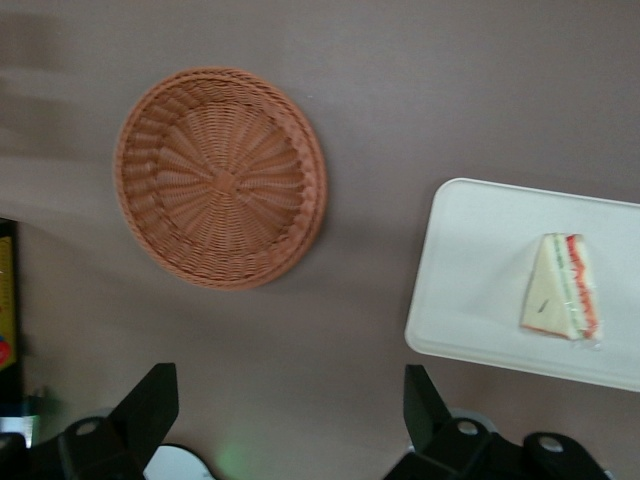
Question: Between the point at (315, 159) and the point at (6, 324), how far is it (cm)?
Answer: approximately 59.1cm

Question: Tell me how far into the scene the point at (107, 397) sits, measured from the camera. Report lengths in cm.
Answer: approximately 69.2cm

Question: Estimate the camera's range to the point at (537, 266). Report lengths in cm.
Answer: approximately 53.8cm

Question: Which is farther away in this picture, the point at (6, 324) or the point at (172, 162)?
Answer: the point at (6, 324)

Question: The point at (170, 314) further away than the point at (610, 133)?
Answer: yep

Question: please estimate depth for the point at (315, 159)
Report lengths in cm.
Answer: approximately 48.5cm

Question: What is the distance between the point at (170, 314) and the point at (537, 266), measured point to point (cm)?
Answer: approximately 56.4cm

